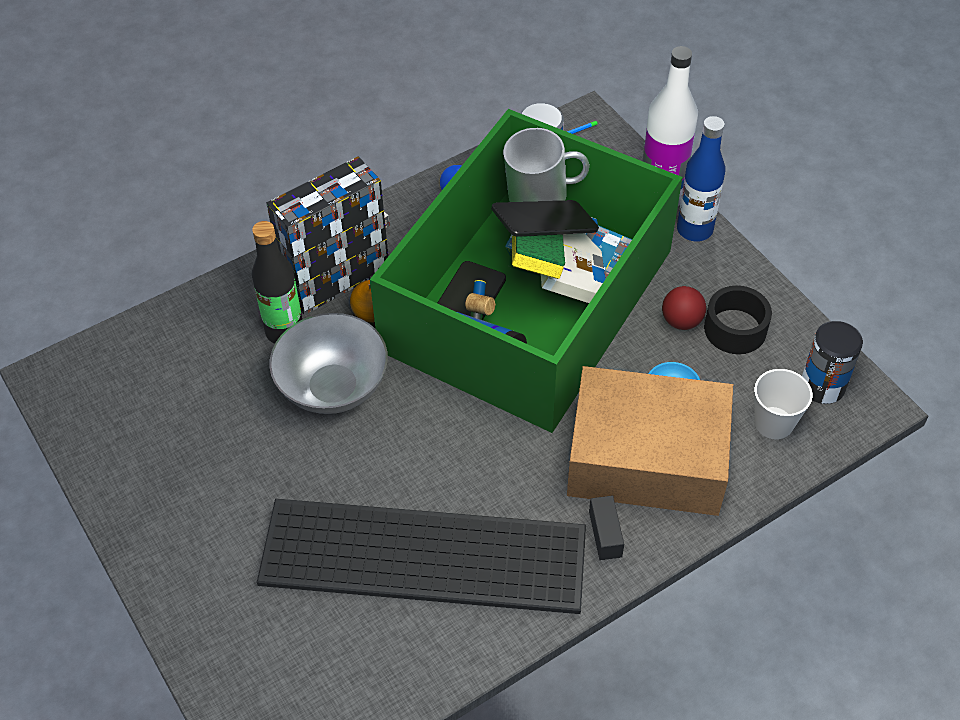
Input: How far is the box at (331,232) from where the picture was taken?
(a) 3.87 meters (b) 1.96 meters
Output: b
Input: what depth is the cylinder at (480,304) at
(a) 3.00 meters (b) 1.98 meters (c) 1.31 meters
Output: b
Input: In this picture, how far from the camera is the bottle at (672,120)?
(a) 3.91 meters (b) 1.04 meters (c) 2.02 meters
Output: c
Input: Who's farther from the camera here, the point at (937,644) or the point at (477,178)?
(a) the point at (937,644) (b) the point at (477,178)
Output: a
Input: The point at (937,644) from the bottle at (672,120), distance?
(a) 0.82 meters (b) 1.33 meters (c) 0.51 meters
Output: b
Input: How far does the point at (813,142) lie from the point of view of this shot?
(a) 2.20 meters (b) 3.55 meters (c) 1.37 meters
Output: b
Input: distance from camera to the point at (715,90)?
(a) 3.67 meters (b) 1.68 meters
Output: a
